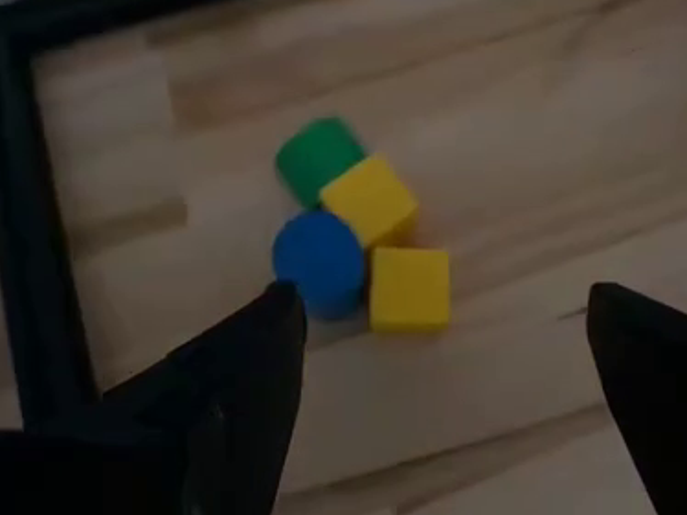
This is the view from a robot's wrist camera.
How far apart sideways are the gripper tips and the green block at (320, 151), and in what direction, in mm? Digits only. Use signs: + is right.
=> -43
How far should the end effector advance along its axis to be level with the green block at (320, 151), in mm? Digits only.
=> 134
